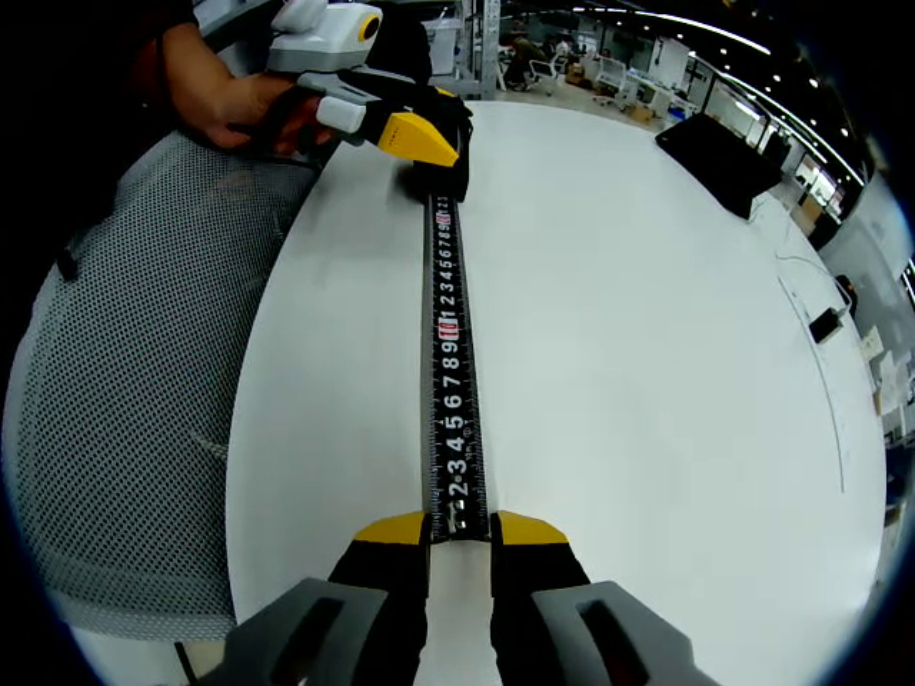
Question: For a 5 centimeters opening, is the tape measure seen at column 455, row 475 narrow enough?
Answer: Yes.

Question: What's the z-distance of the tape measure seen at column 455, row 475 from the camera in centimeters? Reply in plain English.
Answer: The camera is 12.5 centimeters from the tape measure seen at column 455, row 475.

